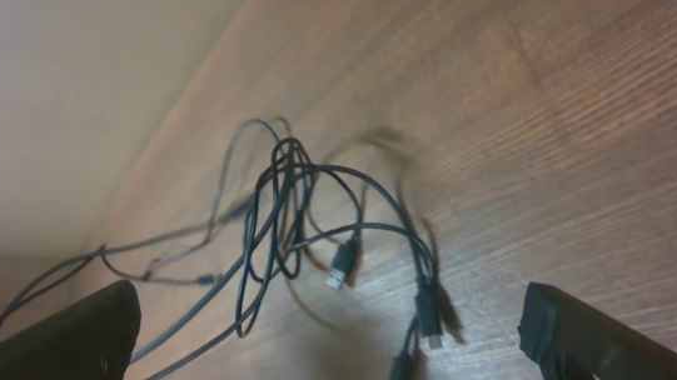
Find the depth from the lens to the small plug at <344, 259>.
Around 29.3 cm.

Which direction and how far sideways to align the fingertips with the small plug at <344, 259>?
Right: 0.5 cm.

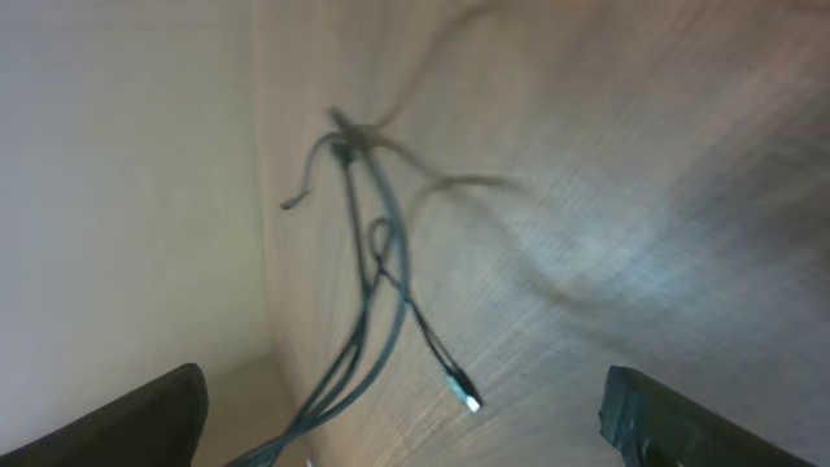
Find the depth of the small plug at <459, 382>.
Around 24.5 cm.

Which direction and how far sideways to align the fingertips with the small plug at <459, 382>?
Right: 2.8 cm.

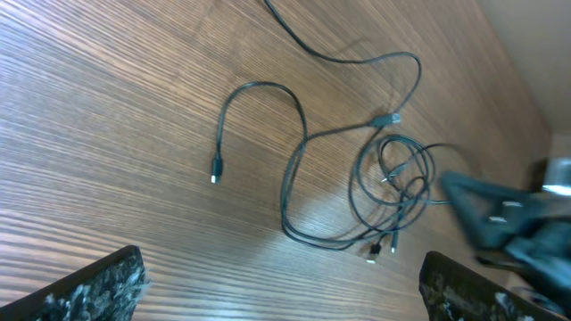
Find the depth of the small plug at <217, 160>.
Around 27.4 cm.

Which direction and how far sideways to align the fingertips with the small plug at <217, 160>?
Left: 6.5 cm.

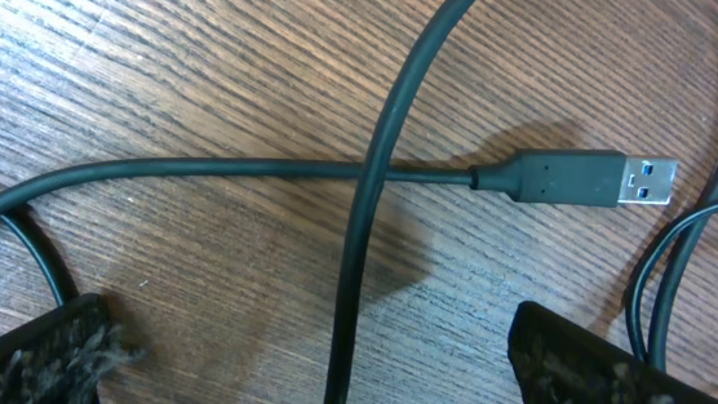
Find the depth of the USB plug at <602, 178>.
Around 10.6 cm.

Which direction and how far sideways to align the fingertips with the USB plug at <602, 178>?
Right: 7.5 cm.

